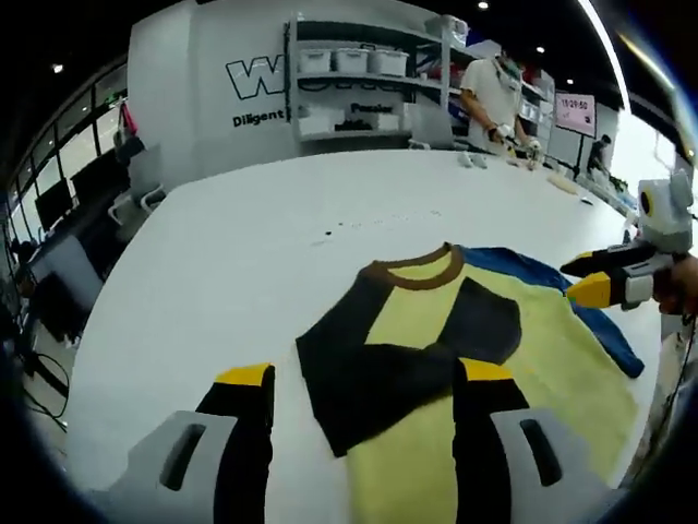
Question: Depth estimate for the spot at column 239, row 185, please. Report lengths in centimeters. Just the number.
Answer: 59.0

Question: Depth estimate for the spot at column 398, row 274, please. Report lengths in centimeters. Just the number.
Answer: 28.3

Question: Depth estimate for the spot at column 253, row 344, please. Report lengths in centimeters. Just the number.
Answer: 20.6

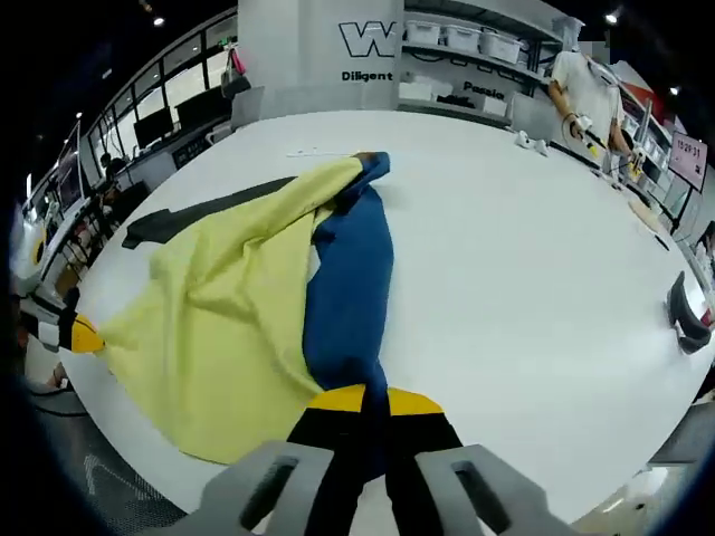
Question: Depth estimate for the spot at column 460, row 203, please. Report lengths in centimeters. Just the number.
Answer: 30.4

Question: Depth estimate for the spot at column 217, row 133, please. Report lengths in centimeters. Just the number.
Answer: 155.8

Question: Depth estimate for the spot at column 360, row 118, please. Report lengths in centimeters. Just the number.
Answer: 68.6

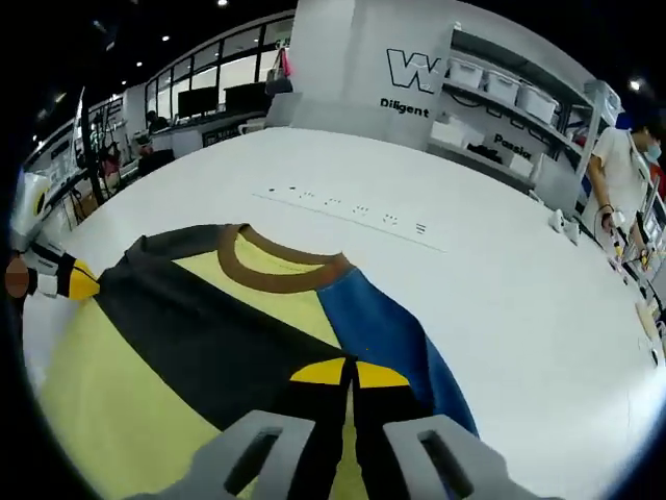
Question: Depth estimate for the spot at column 226, row 396, please. Report lengths in centimeters. Just the number.
Answer: 10.3

Question: Depth estimate for the spot at column 477, row 123, please. Report lengths in centimeters. Just the number.
Answer: 166.5

Question: Depth estimate for the spot at column 359, row 224, please. Report lengths in centimeters. Just the number.
Answer: 26.9

